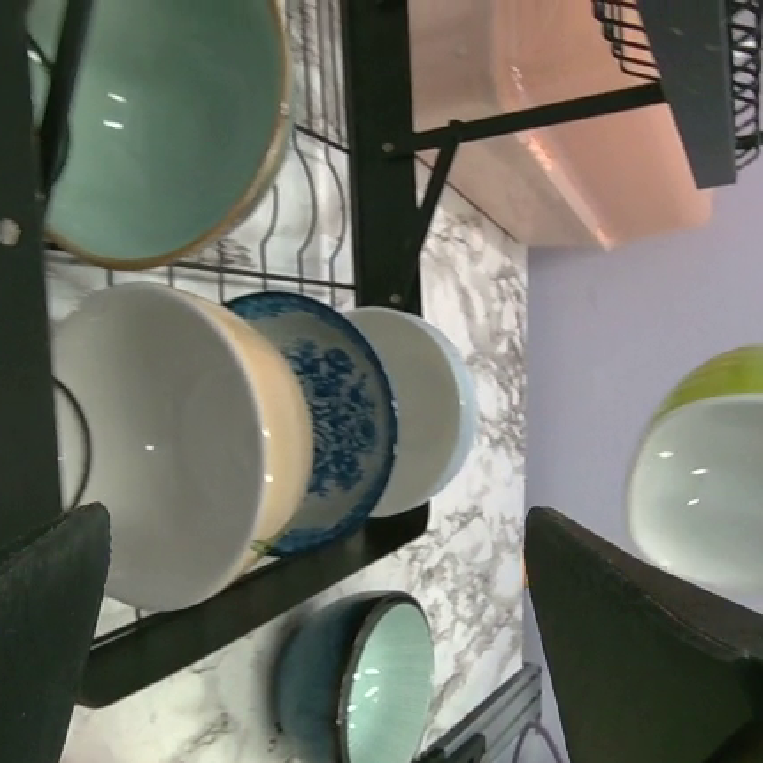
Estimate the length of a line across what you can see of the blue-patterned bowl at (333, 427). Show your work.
True span ≈ 10.9 cm
Edge pixels: (300, 294), (341, 537)
Span in pixels = sqrt((341 - 300)^2 + (537 - 294)^2) = 246 px
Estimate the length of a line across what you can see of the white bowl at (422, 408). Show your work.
True span ≈ 10.1 cm
Edge pixels: (405, 314), (429, 500)
Span in pixels = sqrt((429 - 405)^2 + (500 - 314)^2) = 188 px
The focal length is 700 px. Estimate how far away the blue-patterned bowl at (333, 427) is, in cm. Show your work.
Distance from the camera = focal length * true span / span in pixels = 700 * 10.9 / 246 = 31.0 cm
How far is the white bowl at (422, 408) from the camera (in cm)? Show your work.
Distance from the camera = focal length * true span / span in pixels = 700 * 10.1 / 188 = 37.6 cm
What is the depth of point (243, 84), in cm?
24.0
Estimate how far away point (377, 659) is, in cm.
44.8
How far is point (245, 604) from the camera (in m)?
0.33
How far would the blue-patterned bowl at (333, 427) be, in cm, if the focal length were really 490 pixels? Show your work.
Distance from the camera = focal length * true span / span in pixels = 490 * 10.9 / 246 = 21.7 cm
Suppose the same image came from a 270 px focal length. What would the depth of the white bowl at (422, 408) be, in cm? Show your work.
Distance from the camera = focal length * true span / span in pixels = 270 * 10.1 / 188 = 14.5 cm
